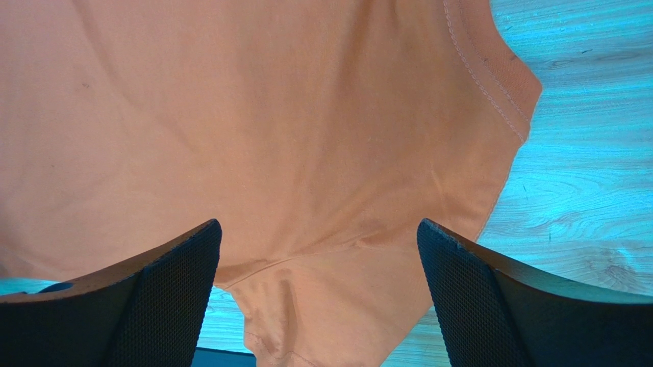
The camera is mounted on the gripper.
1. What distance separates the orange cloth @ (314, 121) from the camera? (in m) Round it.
0.24 meters
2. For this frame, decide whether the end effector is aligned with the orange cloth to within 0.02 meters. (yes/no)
no
